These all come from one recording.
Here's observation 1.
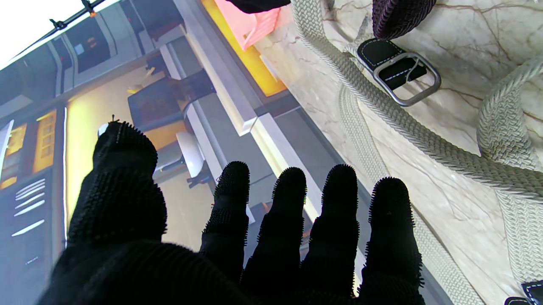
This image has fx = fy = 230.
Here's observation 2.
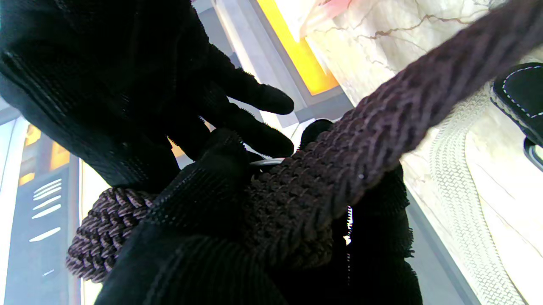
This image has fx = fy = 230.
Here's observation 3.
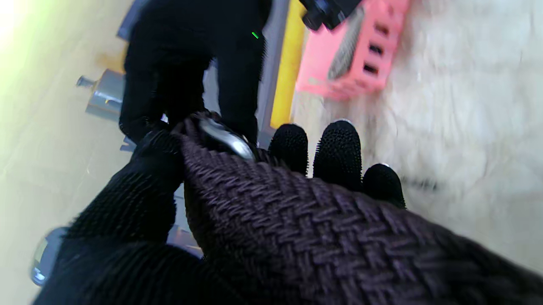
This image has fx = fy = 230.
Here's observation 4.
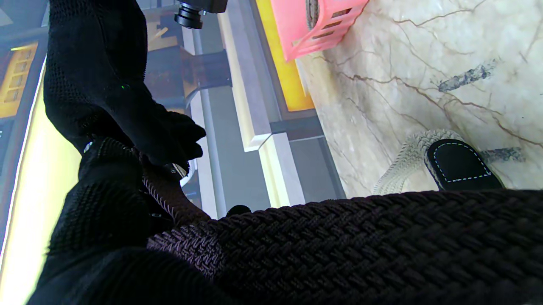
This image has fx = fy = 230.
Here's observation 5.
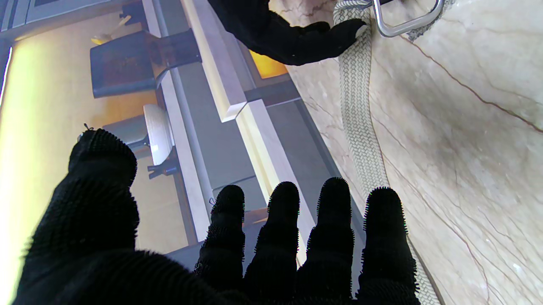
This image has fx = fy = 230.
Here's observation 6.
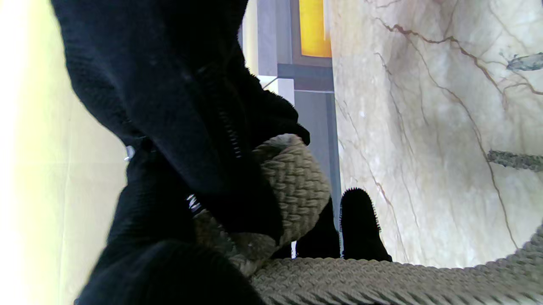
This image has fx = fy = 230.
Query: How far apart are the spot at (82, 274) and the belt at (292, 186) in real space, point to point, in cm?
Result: approximately 43.4 centimetres
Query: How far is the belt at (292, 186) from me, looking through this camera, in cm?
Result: approximately 9.8 centimetres
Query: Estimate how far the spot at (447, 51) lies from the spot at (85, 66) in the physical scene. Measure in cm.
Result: approximately 23.7 centimetres
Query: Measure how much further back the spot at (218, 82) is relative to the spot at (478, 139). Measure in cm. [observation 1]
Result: approximately 52.1 centimetres
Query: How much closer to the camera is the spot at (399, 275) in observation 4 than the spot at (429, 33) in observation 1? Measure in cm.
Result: 13.0 centimetres
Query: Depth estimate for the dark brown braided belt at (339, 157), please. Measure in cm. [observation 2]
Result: approximately 7.1 centimetres
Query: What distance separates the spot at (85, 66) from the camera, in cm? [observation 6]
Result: approximately 7.0 centimetres
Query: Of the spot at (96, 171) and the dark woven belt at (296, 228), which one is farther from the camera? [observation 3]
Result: the spot at (96, 171)
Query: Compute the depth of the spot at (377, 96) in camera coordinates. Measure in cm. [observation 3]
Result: approximately 30.0 centimetres
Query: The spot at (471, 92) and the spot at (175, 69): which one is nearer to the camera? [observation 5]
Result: the spot at (471, 92)
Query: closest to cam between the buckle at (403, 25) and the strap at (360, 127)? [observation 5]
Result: the buckle
